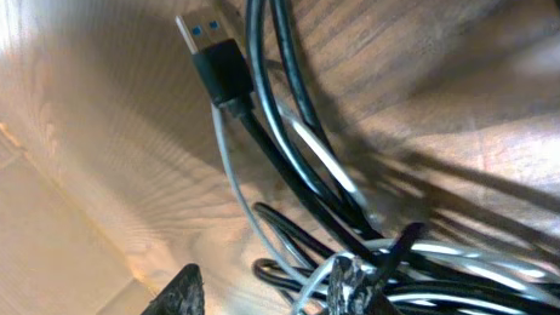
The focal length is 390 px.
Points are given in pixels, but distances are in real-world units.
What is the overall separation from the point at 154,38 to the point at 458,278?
0.141 metres

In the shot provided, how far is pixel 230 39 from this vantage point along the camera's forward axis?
113 mm

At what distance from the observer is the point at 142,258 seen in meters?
0.675

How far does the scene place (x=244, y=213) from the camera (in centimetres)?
22.4

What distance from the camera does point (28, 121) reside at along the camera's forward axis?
54.4 centimetres

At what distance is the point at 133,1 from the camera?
0.152 m

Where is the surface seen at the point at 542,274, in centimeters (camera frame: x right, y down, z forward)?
(7.0, 3.1, 10.9)

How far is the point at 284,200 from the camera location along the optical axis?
18.0 cm

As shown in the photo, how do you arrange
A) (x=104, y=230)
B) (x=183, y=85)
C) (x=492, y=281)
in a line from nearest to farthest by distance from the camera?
(x=492, y=281) → (x=183, y=85) → (x=104, y=230)

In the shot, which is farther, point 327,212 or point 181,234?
point 181,234

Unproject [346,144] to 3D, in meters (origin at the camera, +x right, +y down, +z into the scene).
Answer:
(0.021, -0.004, 0.126)

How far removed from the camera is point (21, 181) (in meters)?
0.834

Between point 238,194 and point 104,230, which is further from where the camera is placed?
point 104,230

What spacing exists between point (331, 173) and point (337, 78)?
0.031 meters

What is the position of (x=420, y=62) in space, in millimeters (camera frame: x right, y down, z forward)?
(32, -22, 91)

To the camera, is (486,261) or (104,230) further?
(104,230)

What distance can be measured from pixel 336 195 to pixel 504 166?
0.156ft

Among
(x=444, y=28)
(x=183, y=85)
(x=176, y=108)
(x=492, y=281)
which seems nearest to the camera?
(x=444, y=28)

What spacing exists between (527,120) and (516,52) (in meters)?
0.016

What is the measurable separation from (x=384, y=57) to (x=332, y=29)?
0.015 m

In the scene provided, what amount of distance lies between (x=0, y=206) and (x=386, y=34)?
95.9 cm

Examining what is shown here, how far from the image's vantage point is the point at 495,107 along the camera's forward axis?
0.087 metres

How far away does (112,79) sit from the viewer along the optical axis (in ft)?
0.731
